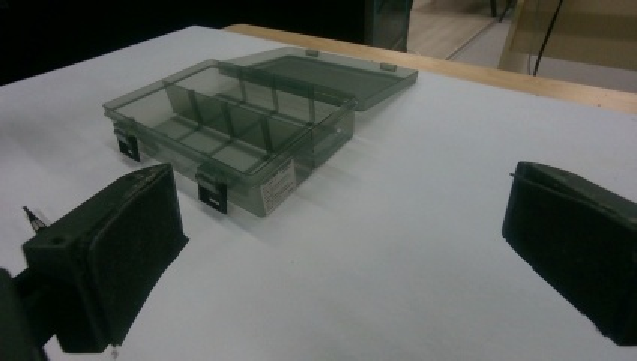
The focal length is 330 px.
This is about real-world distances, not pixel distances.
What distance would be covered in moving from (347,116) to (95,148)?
0.251 metres

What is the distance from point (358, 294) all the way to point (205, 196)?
13.0 cm

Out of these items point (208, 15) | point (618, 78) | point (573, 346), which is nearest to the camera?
point (573, 346)

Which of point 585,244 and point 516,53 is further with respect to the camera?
point 516,53

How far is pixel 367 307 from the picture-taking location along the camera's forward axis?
17.9 centimetres

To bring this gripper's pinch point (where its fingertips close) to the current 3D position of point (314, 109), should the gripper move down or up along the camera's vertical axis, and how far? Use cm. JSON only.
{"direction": "up", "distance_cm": 7.6}

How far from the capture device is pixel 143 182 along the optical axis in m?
0.074

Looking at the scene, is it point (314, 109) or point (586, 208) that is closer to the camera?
point (586, 208)

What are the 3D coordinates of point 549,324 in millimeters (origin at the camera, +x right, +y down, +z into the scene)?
(117, 73, 164)

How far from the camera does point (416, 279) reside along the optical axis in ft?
0.623

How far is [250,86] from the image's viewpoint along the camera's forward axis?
359 mm

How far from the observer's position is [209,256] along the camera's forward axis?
21.4 cm

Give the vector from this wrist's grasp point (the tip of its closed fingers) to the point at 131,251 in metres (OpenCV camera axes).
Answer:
(-0.048, 0.008, -0.045)

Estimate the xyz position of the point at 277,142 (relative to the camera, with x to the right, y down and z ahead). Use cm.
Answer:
(-3.4, -3.2, 27.7)

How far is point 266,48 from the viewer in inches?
20.39

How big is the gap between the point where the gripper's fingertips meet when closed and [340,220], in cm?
12.0

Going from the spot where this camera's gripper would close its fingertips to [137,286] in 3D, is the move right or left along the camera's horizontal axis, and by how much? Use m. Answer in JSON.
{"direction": "left", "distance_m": 0.048}

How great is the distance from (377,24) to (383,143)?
55.90 inches

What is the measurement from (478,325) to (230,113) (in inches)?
9.66

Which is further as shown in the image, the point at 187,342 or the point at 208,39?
the point at 208,39

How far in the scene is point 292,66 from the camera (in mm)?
441

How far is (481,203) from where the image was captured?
0.760 feet

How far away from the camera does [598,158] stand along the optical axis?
10.15 inches

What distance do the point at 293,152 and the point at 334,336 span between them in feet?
0.401

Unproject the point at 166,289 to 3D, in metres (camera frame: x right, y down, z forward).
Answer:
(-0.092, 0.066, 0.197)

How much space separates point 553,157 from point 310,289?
0.741ft

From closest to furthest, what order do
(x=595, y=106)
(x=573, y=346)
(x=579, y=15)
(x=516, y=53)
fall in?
1. (x=573, y=346)
2. (x=595, y=106)
3. (x=579, y=15)
4. (x=516, y=53)
